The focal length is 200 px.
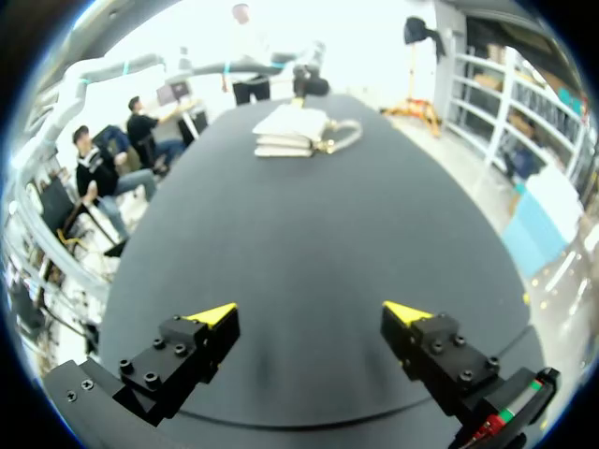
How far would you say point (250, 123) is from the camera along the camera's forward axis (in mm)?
607

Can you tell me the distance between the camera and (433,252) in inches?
8.99

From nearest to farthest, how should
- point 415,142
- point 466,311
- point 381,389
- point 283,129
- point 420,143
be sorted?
point 381,389 → point 466,311 → point 283,129 → point 415,142 → point 420,143

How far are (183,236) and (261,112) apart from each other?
0.659 metres

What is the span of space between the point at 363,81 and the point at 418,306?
300.5 cm

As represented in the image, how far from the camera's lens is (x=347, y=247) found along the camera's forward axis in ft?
0.801

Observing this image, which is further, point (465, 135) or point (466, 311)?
point (465, 135)

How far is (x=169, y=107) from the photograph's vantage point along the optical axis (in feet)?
6.124

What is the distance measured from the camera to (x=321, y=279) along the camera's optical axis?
21.9 cm

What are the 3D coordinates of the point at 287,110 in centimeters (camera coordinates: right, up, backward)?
(-5.8, 32.8, -46.1)

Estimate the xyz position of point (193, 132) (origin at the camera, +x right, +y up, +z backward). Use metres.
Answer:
(-1.492, 1.296, -2.005)

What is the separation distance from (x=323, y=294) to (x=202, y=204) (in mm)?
269

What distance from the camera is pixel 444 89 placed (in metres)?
2.081

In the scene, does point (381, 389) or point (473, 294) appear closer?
point (381, 389)

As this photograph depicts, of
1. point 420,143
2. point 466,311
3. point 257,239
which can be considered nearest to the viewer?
point 466,311

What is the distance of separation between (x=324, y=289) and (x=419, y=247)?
0.139 metres

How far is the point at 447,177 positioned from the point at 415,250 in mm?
235

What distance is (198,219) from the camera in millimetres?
300

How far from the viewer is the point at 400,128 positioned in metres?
2.377

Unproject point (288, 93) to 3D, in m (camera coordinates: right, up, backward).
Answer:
(-0.278, 1.883, -2.190)

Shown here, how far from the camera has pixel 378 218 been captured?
0.896 ft

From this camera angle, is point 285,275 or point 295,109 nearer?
point 285,275

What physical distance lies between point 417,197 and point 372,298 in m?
0.201
